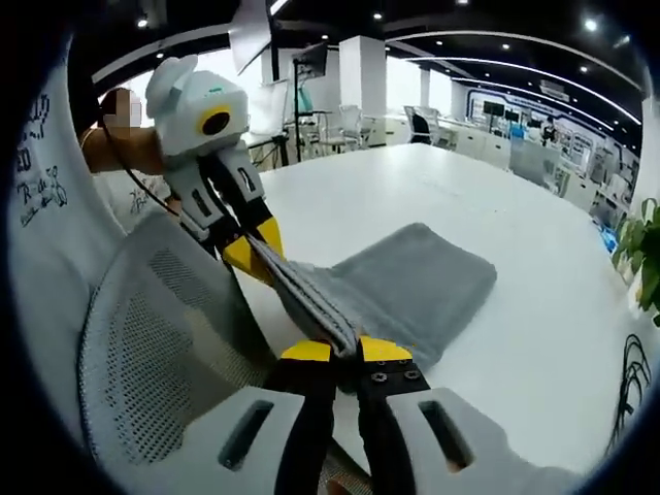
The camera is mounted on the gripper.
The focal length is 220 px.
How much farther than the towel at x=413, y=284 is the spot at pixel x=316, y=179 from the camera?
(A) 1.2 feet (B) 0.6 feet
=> A
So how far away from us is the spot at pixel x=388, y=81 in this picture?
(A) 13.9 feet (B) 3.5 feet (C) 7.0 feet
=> A
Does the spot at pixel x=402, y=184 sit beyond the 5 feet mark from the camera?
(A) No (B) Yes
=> A
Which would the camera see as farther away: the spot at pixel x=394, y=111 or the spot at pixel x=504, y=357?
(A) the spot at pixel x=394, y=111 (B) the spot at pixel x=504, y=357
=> A
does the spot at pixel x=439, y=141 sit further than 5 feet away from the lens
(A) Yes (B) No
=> A
